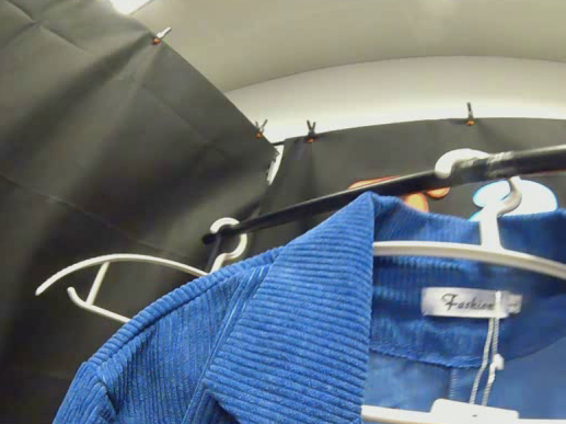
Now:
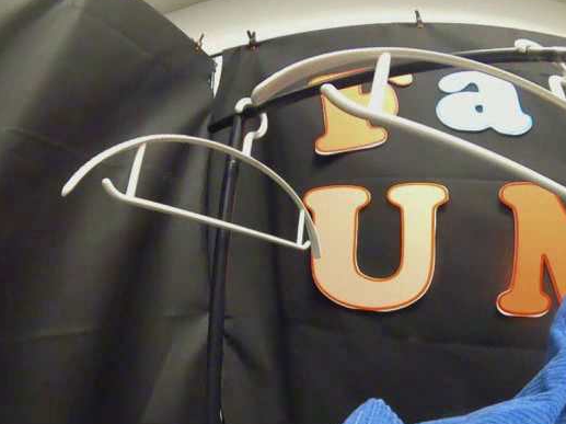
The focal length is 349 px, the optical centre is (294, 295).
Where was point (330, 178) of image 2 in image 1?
hidden
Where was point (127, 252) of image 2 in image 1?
hidden
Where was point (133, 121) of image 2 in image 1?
[182, 206]
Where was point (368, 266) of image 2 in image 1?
hidden
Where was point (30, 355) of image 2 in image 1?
[35, 389]
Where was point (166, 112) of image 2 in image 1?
[218, 199]
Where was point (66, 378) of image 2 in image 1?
hidden
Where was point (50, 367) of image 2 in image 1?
[50, 403]
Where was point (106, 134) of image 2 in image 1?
[151, 216]
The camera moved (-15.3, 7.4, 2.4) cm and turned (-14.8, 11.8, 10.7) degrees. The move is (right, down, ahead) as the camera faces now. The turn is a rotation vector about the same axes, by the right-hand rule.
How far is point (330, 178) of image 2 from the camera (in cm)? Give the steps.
Same point in image 1: hidden, so can't triangulate
Depth by eye ≈ 76.5 cm
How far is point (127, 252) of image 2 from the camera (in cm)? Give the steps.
Same point in image 1: hidden, so can't triangulate
Depth by eye ≈ 68.0 cm
